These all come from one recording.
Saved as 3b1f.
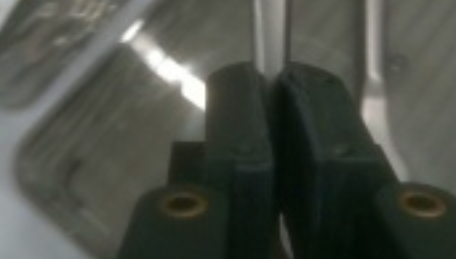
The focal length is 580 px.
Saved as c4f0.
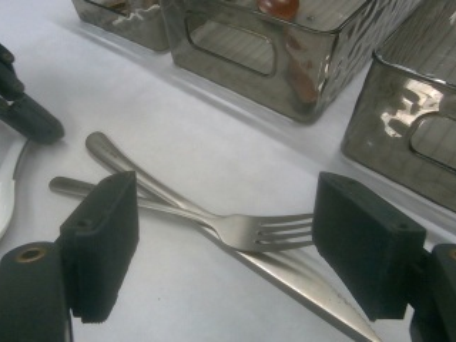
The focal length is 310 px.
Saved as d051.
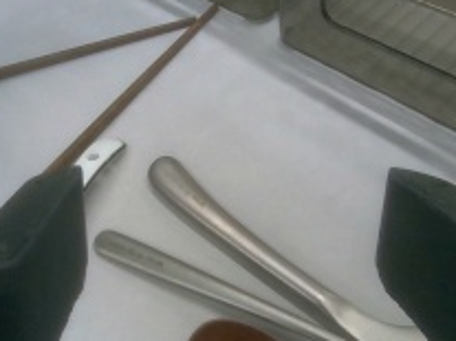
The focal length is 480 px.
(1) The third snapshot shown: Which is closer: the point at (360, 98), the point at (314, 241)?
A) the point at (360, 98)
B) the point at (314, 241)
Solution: B) the point at (314, 241)
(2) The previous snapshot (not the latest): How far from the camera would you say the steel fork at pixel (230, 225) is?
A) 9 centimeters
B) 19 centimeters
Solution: B) 19 centimeters
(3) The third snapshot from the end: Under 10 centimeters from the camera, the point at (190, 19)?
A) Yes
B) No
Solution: B) No
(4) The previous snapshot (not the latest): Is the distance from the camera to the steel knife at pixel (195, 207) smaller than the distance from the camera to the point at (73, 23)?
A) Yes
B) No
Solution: A) Yes
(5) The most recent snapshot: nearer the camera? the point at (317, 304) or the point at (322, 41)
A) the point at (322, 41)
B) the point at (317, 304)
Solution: B) the point at (317, 304)
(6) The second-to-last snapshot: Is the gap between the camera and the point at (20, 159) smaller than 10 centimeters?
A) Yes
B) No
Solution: B) No
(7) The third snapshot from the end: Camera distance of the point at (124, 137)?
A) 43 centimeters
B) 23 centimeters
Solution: B) 23 centimeters
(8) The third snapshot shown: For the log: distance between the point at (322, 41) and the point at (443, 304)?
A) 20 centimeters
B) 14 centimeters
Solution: A) 20 centimeters
